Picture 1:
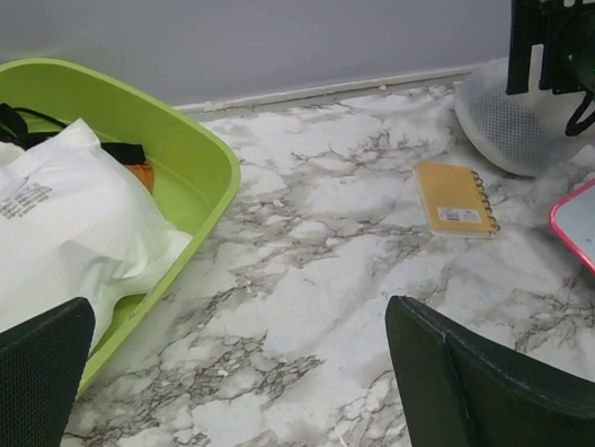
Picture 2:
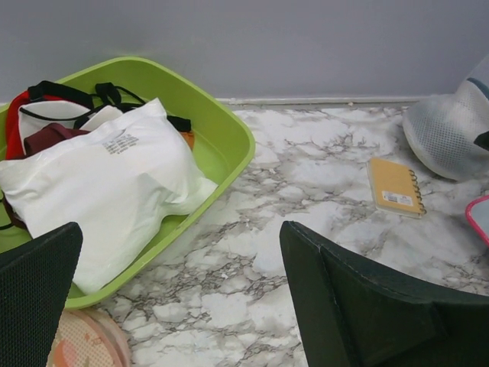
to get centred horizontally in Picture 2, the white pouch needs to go right.
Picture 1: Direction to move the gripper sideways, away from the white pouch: right.
